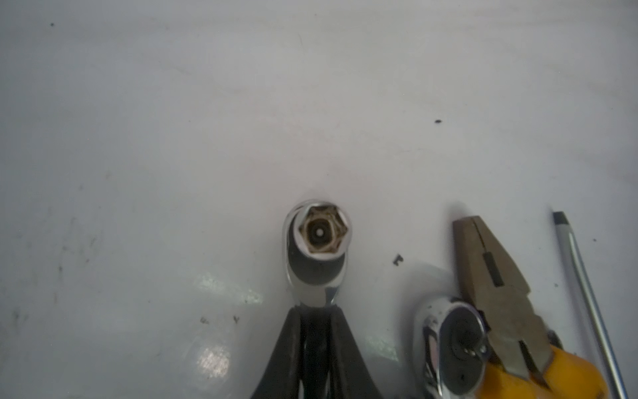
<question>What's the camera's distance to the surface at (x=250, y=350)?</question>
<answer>Approx. 9.6 centimeters</answer>
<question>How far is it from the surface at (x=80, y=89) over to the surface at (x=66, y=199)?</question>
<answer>Approx. 4.8 centimeters</answer>
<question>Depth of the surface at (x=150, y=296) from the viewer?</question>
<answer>Approx. 9.6 centimeters</answer>
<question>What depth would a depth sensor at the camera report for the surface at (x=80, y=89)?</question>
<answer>Approx. 10.4 centimeters</answer>
